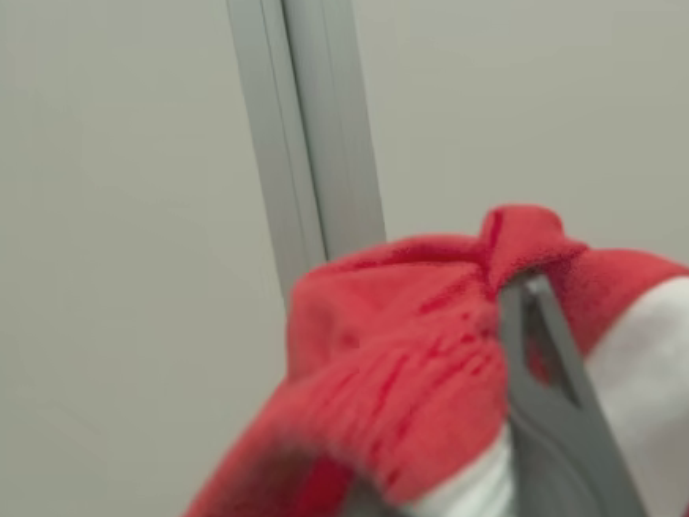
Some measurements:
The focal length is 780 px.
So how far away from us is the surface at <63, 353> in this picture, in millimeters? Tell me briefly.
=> The surface at <63, 353> sits 418 millimeters from the camera.
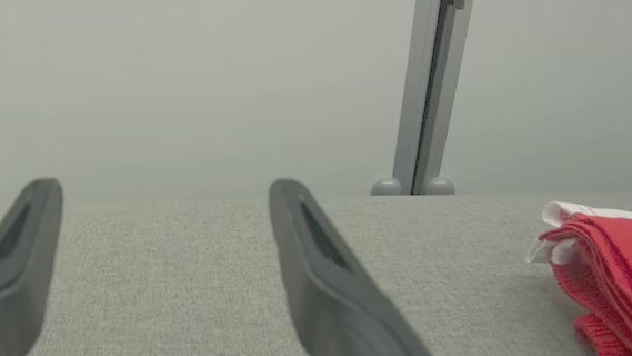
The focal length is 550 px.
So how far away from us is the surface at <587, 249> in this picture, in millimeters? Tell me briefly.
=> The surface at <587, 249> sits 317 millimeters from the camera.
